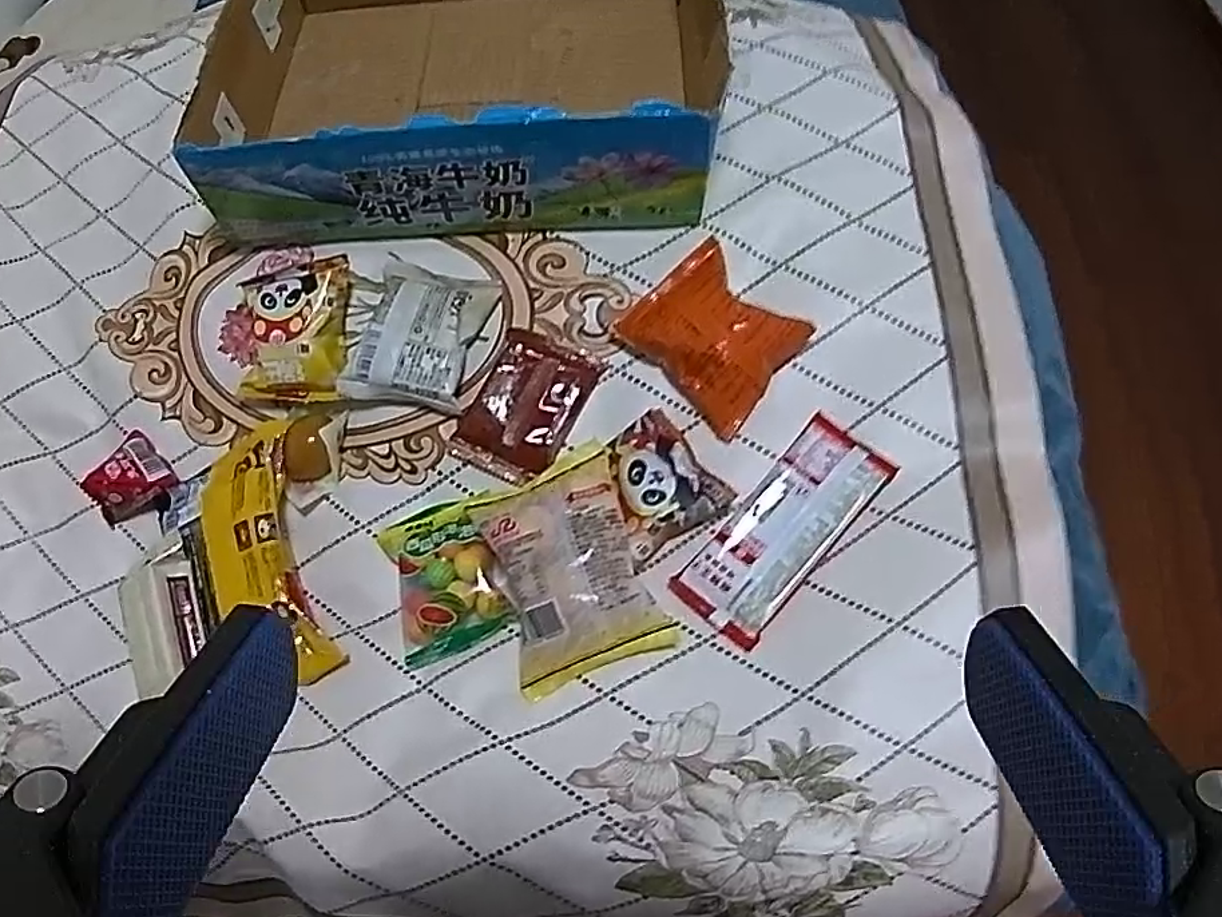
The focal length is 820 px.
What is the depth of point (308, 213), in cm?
54.8
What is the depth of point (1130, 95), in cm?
168.9
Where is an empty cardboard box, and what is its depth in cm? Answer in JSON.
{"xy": [476, 44], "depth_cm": 64.6}
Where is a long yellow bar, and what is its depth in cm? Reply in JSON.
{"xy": [256, 548], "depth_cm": 47.0}
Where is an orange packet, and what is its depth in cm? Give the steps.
Pixel: (714, 332)
Endpoints: (656, 285), (769, 384)
Apparent span = sqrt((769 - 656)^2 + (384 - 285)^2) = 150 px
Real span ≈ 9.9 cm
Distance from the camera = focal length * real span / apparent span = 820 * 9.9 / 150 = 54.1 cm
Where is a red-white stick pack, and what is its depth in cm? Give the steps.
Pixel: (786, 526)
Endpoints: (746, 498), (819, 559)
Apparent span = sqrt((819 - 746)^2 + (559 - 498)^2) = 95 px
Real span ≈ 5.7 cm
Distance from the camera = focal length * real span / apparent span = 820 * 5.7 / 95 = 49.2 cm
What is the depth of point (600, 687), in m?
0.435
